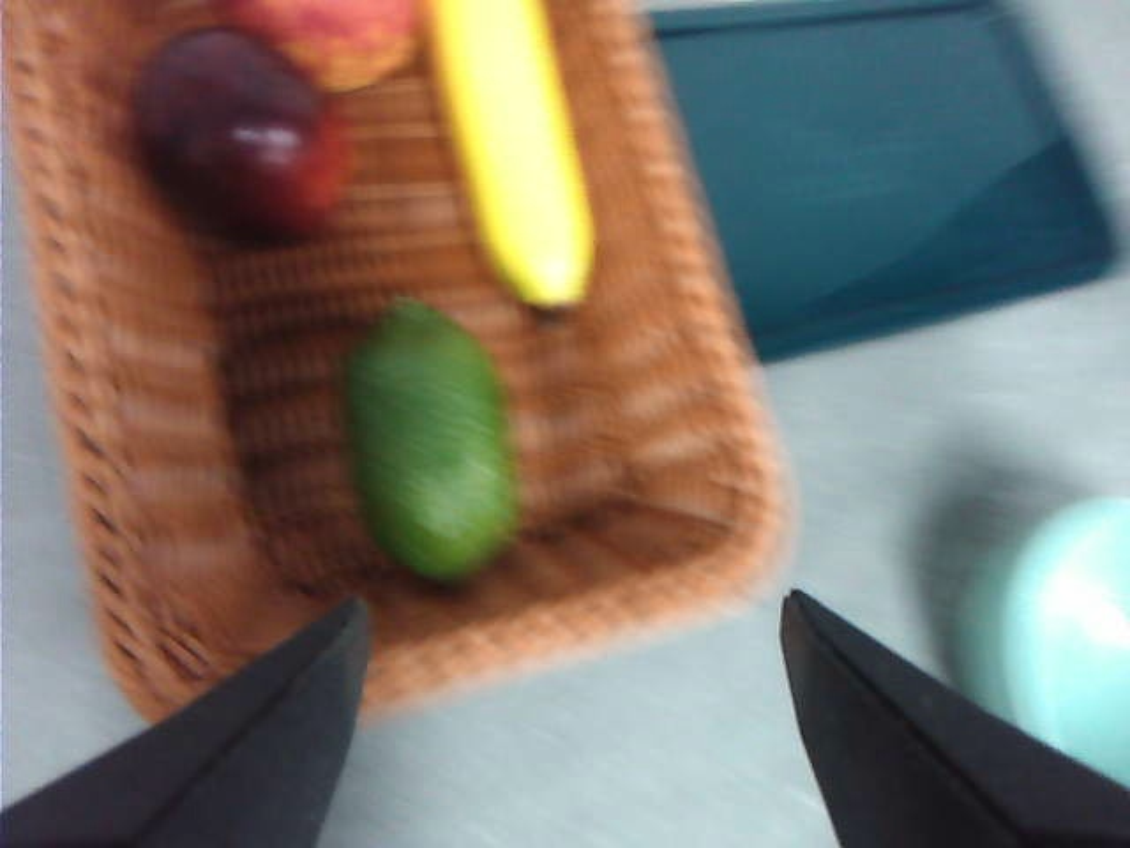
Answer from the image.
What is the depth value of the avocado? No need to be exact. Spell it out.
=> twenty-three centimetres
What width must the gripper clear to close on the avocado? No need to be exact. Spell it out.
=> five centimetres
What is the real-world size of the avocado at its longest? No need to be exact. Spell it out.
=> nine centimetres
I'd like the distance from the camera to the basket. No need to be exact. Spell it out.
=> twenty-six centimetres
